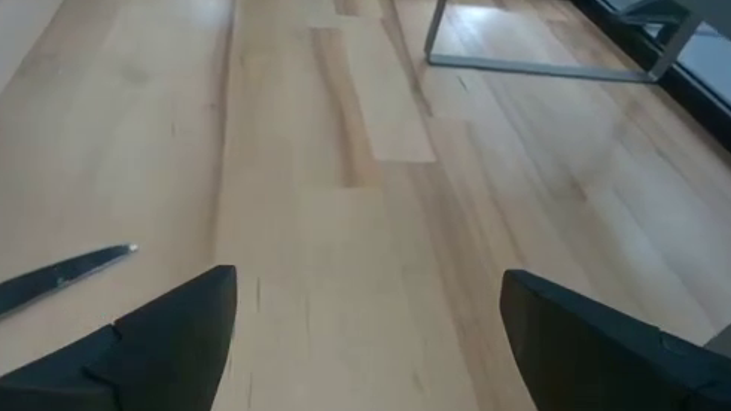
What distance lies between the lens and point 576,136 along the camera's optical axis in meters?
0.375

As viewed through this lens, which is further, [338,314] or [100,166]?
[100,166]

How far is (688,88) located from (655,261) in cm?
22.9

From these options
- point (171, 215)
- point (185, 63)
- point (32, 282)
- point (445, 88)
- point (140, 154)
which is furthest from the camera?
point (445, 88)

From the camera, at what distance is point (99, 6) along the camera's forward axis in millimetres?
382

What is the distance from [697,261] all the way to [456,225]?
0.147 metres

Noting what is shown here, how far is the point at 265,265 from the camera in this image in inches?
9.25

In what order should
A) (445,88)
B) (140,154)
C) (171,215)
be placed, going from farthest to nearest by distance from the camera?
1. (445,88)
2. (140,154)
3. (171,215)

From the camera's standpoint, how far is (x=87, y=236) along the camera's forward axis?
0.225 meters

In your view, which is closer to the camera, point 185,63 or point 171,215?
point 171,215

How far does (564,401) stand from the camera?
8.5 centimetres

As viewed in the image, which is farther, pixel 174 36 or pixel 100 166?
pixel 174 36

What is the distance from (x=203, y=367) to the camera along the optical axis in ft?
0.278

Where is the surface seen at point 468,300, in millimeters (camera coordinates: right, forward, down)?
(51, 245, 47)

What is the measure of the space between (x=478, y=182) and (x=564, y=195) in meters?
0.058

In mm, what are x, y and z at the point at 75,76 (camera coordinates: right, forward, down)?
(-196, 312, -87)

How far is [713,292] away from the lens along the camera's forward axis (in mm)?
283

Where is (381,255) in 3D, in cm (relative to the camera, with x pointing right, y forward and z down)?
(0.8, 25.4, 2.6)

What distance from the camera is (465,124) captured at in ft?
1.169

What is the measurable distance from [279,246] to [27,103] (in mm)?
189

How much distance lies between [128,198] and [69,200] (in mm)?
29

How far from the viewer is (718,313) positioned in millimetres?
273
